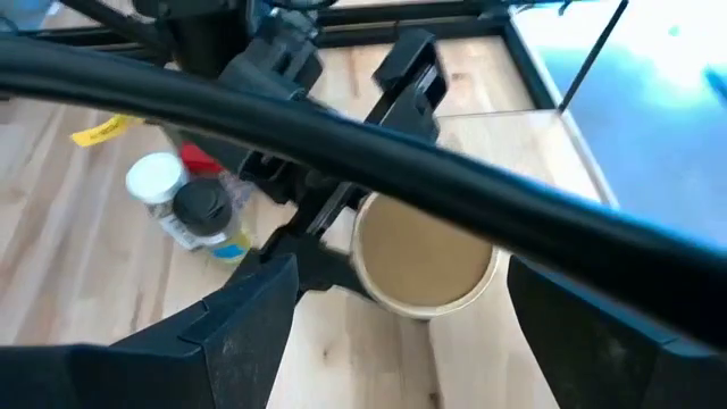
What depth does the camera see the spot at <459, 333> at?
~294 millimeters
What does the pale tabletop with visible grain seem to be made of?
It seems to be made of wood.
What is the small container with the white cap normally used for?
Storing small amounts of something
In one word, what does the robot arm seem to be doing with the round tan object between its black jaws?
Grasping
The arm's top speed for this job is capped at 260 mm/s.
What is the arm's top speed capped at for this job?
The arm's top speed is capped at 260 mm/s.
